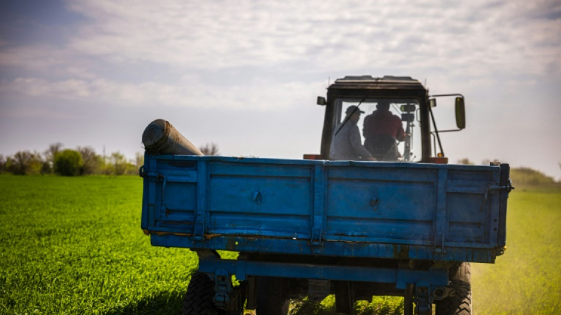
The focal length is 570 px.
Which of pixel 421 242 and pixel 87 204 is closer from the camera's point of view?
pixel 421 242

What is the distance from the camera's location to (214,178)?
539 centimetres

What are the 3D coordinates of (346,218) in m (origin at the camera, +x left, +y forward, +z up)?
(-0.61, 5.25, -0.56)

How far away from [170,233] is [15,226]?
1332 cm

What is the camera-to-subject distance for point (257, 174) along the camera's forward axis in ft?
17.5

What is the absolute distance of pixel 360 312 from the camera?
7812mm

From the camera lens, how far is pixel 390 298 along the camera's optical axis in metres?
8.72

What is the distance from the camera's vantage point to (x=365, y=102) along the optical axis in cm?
792

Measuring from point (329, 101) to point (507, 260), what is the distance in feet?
25.1

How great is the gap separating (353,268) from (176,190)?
6.03 ft

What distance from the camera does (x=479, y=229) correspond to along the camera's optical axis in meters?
5.17

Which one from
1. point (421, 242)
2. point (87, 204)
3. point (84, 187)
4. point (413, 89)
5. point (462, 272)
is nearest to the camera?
point (421, 242)

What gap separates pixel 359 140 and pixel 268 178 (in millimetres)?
2693

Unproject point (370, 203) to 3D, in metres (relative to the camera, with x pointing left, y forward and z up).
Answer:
(-0.83, 5.21, -0.42)

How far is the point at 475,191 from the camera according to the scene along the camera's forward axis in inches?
202

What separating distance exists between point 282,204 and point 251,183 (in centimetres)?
36

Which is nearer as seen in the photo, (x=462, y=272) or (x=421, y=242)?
(x=421, y=242)

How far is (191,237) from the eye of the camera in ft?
17.5

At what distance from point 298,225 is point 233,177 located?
2.50 ft

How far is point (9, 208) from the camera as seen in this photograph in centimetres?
2272

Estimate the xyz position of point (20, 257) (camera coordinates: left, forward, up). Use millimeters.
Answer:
(5028, 10961, -1929)

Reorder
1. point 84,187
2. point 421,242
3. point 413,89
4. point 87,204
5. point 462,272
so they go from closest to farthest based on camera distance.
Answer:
1. point 421,242
2. point 462,272
3. point 413,89
4. point 87,204
5. point 84,187

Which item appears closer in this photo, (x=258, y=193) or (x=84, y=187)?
(x=258, y=193)
